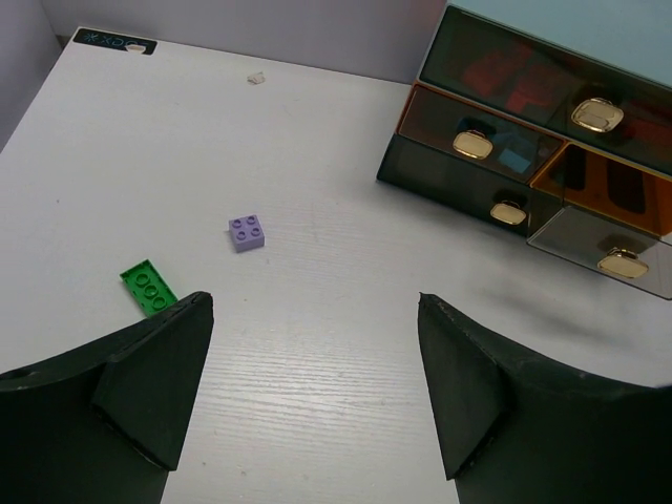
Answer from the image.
Find the lavender brick. Give the pixel, then the depth in inches. Answer: <247, 232>, 18 inches
